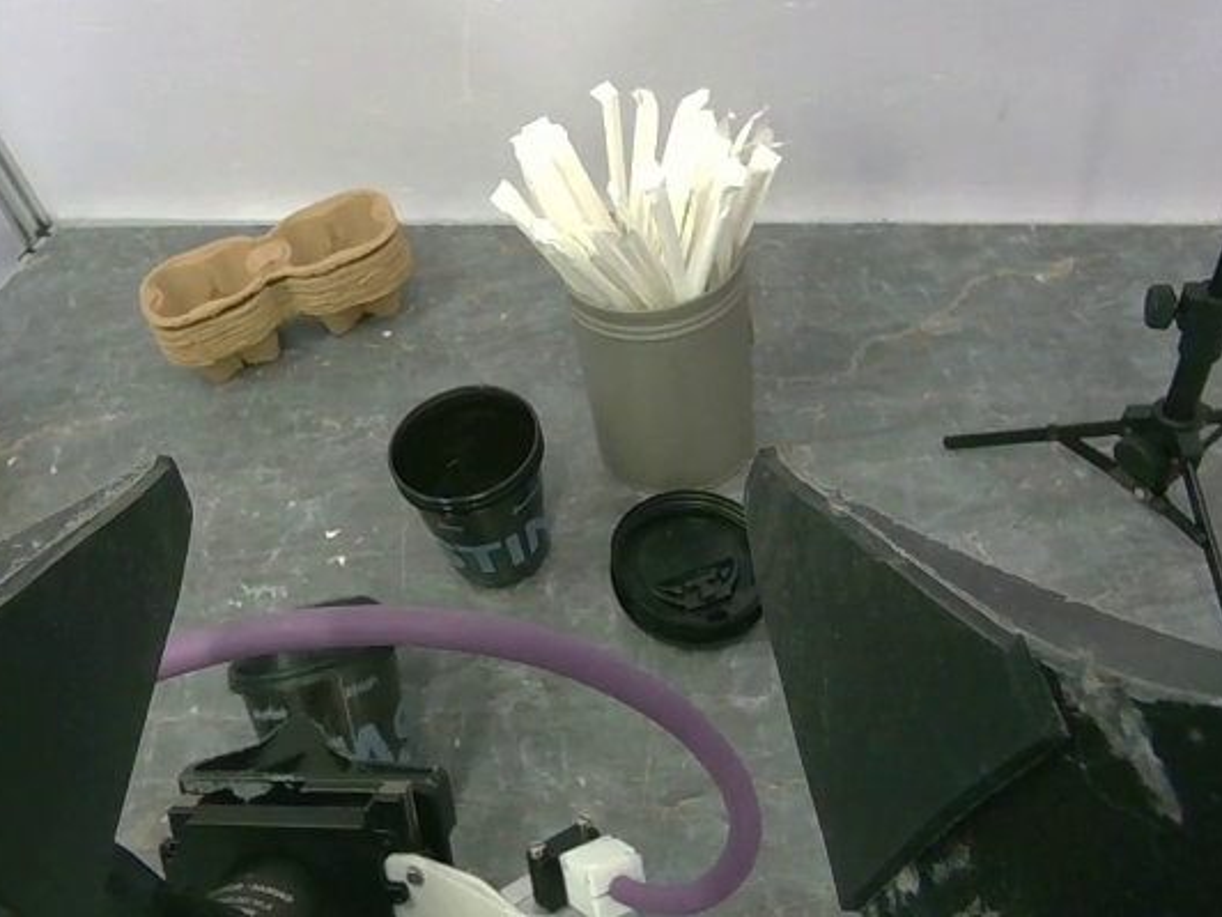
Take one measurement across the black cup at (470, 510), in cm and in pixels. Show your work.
True size ≈ 11.6 cm
Endpoints: (462, 389), (475, 582)
Size in the image = √((475 - 462)² + (582 - 389)²) = 193 px
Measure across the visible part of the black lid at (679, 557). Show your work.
True size ≈ 9.2 cm
Endpoints: (667, 492), (695, 644)
Size in the image = √((695 - 667)² + (644 - 492)²) = 155 px
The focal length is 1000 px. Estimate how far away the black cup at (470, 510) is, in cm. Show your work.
Distance = focal length × true size / size in the image = 1000 × 11.6 / 193 = 60.1 cm
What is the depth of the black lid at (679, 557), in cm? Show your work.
Distance = focal length × true size / size in the image = 1000 × 9.2 / 155 = 59.4 cm
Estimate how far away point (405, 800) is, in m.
0.311
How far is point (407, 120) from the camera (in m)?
0.892
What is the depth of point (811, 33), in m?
0.729
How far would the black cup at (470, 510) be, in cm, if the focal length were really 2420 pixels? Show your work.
Distance = focal length × true size / size in the image = 2420 × 11.6 / 193 = 145.5 cm
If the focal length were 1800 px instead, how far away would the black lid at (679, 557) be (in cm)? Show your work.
Distance = focal length × true size / size in the image = 1800 × 9.2 / 155 = 106.8 cm
